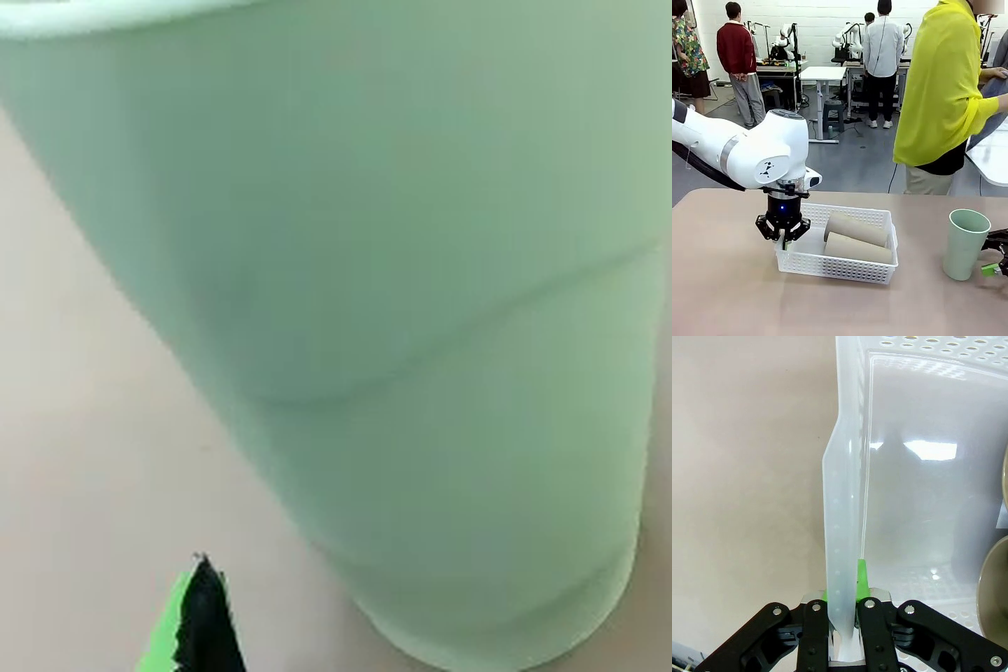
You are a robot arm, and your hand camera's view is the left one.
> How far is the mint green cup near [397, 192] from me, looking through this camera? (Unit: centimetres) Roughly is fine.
Approx. 8 cm.
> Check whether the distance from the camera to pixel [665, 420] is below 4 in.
No.
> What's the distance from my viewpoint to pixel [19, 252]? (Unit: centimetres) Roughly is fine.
Approx. 33 cm.
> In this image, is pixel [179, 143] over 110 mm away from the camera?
No.
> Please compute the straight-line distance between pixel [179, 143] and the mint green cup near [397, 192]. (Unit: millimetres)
Approx. 20 mm.
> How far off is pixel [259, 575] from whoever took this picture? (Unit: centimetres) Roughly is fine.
Approx. 21 cm.
